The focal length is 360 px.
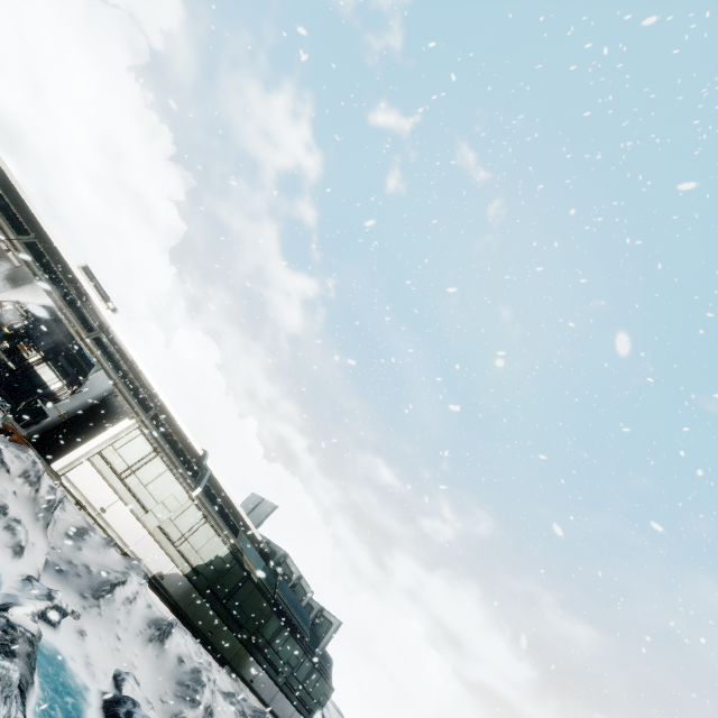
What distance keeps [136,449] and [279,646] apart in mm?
12076

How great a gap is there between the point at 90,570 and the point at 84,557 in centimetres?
61

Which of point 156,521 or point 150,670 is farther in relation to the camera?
point 156,521

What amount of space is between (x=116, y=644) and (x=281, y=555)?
1211cm

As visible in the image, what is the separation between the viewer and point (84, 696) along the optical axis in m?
6.54

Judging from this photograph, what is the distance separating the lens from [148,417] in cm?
1419

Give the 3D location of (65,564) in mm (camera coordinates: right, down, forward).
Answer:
(-7304, 5125, 8938)

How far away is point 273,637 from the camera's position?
1702 centimetres

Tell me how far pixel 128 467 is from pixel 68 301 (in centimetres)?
856

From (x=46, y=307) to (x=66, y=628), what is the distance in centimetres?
1511

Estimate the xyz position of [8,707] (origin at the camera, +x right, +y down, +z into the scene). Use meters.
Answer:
(-3.81, 3.78, 3.90)

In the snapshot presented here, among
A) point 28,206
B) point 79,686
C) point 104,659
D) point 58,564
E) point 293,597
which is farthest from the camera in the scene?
point 293,597

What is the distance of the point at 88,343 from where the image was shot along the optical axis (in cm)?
1273

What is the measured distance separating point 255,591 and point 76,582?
954 cm

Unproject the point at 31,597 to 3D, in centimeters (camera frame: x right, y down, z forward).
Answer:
(-620, 452, 681)

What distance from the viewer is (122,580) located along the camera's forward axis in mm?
9844

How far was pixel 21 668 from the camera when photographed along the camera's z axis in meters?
4.98

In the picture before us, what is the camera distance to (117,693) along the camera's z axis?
23.7 ft

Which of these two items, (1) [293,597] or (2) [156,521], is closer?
(2) [156,521]

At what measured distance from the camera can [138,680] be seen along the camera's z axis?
27.5 feet

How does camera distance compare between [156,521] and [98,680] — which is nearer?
[98,680]

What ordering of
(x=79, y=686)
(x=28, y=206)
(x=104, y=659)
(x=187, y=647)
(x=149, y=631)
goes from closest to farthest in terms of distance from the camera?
(x=79, y=686)
(x=104, y=659)
(x=149, y=631)
(x=187, y=647)
(x=28, y=206)

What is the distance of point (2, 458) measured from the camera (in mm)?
8180
